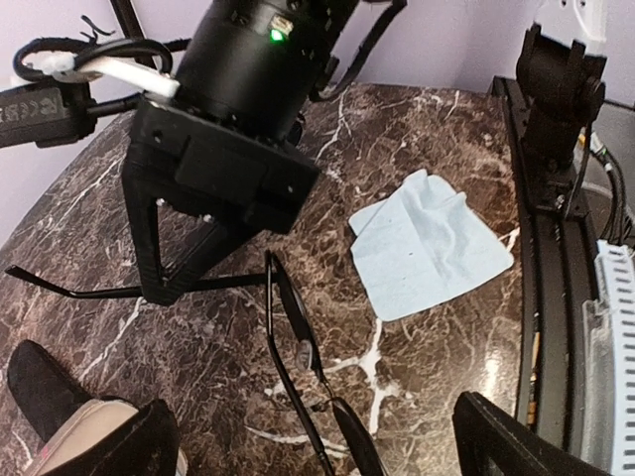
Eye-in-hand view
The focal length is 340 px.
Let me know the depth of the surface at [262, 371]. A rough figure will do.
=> 24 centimeters
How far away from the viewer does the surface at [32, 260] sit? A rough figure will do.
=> 37 centimeters
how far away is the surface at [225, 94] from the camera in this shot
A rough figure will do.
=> 11 centimeters
